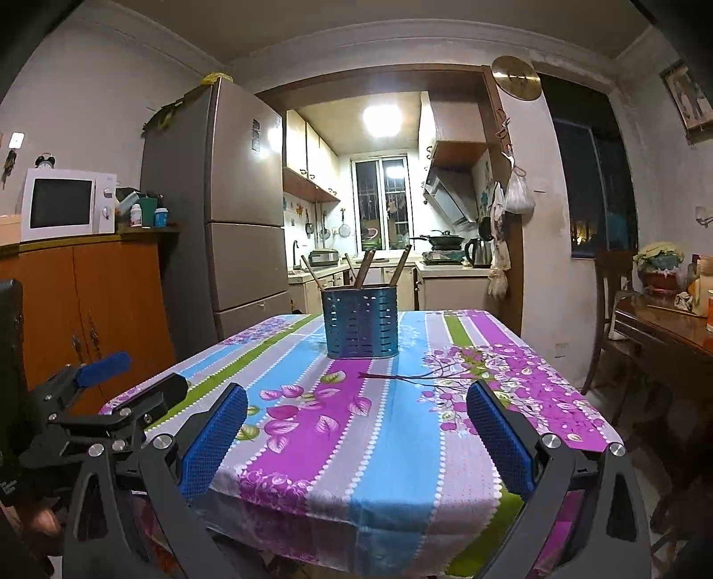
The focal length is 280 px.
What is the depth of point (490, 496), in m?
0.173
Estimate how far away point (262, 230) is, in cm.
122.0
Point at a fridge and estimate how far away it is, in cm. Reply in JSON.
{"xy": [214, 157], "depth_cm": 86.7}
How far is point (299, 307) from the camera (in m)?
1.939
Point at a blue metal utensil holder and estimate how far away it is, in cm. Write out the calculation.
Pixel: (360, 318)
Opposite edges: (324, 325), (397, 320)
Size in the image = √((397 - 324)² + (325 - 320)²) = 73 px
Real size ≈ 14.5 cm
Distance from the camera = focal length · real size / size in the image = 280 · 14.5 / 73 = 55.6 cm
